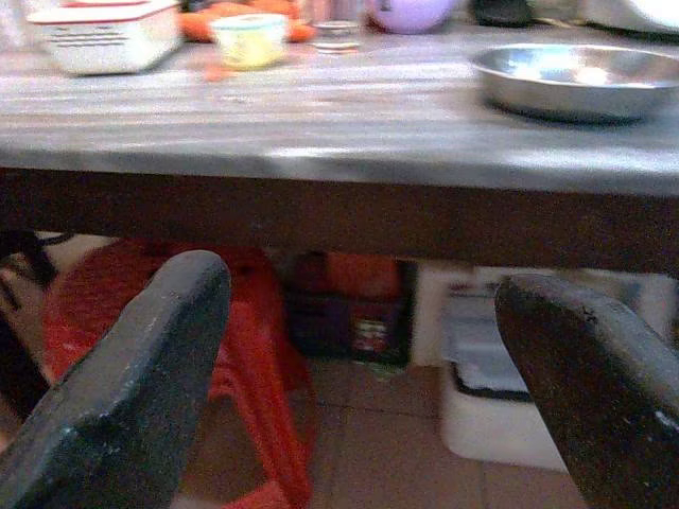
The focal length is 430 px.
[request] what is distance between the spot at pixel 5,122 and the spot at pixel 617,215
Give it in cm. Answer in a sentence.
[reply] The distance separating the spot at pixel 5,122 and the spot at pixel 617,215 is roughly 46.0 cm.
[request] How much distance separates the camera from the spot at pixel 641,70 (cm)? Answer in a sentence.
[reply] The spot at pixel 641,70 is at a depth of 33.2 cm.
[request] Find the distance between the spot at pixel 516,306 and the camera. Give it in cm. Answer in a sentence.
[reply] Looking through the camera, the spot at pixel 516,306 is about 9.5 cm away.
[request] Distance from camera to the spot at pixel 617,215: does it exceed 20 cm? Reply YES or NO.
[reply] YES
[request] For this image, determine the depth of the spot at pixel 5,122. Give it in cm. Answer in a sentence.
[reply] The distance between the lens and the spot at pixel 5,122 is 33.6 cm.
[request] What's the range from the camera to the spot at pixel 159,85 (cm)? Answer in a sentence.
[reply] The distance from the camera to the spot at pixel 159,85 comes out to 42.5 cm.
